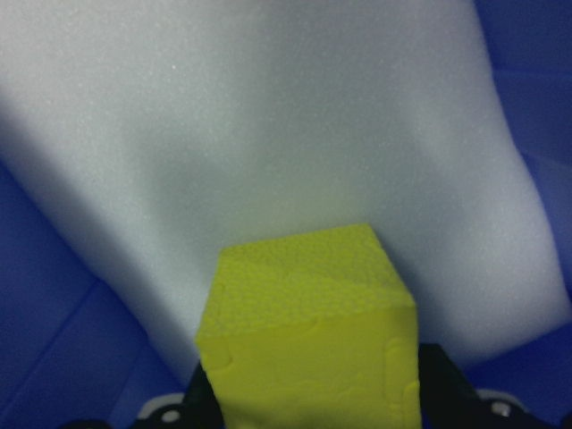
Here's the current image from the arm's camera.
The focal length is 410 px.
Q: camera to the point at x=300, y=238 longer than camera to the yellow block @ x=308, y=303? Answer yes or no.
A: Yes.
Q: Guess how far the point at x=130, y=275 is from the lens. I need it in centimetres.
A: 16.6 centimetres, roughly.
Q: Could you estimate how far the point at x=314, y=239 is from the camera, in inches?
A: 6.0 inches, roughly.
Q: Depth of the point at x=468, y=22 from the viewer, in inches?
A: The depth is 5.5 inches.
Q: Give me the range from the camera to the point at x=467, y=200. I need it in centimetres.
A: About 16.2 centimetres.
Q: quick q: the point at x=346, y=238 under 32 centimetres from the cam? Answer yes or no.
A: Yes.
